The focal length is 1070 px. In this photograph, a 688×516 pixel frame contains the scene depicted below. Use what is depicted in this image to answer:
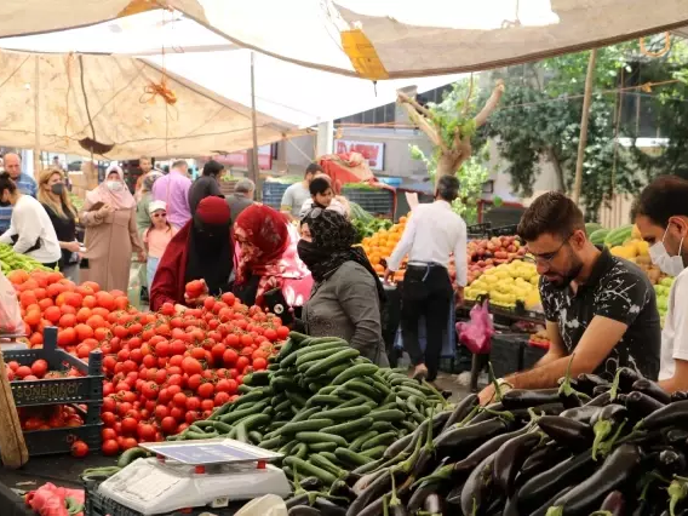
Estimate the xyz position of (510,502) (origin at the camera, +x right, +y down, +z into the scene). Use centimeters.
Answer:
(37, 54, 237)

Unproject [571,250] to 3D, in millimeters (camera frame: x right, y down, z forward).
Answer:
(884, -31, 4148)

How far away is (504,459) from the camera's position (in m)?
2.42

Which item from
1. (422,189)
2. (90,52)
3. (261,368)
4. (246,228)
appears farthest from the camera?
(422,189)

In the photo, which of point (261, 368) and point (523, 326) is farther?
point (523, 326)

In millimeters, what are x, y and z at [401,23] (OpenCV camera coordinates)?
(281, -1143, 5207)

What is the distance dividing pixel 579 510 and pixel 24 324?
457 centimetres

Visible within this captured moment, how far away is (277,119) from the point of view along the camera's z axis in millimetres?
15977

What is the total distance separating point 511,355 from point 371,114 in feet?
66.3

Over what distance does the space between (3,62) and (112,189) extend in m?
3.40

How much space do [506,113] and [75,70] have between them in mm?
9307

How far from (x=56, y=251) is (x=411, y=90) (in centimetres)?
1047

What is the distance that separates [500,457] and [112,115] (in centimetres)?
1447

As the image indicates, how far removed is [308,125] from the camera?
16.2 meters

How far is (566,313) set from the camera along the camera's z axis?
4.45 meters

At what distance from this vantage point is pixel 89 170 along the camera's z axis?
2109 cm

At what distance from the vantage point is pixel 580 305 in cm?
434

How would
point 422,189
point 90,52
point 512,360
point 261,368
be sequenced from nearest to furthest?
point 261,368
point 512,360
point 90,52
point 422,189

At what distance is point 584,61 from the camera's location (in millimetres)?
20496

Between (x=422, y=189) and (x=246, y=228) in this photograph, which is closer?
(x=246, y=228)

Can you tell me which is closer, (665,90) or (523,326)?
(523,326)

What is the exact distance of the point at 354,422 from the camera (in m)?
4.01

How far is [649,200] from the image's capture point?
393 centimetres
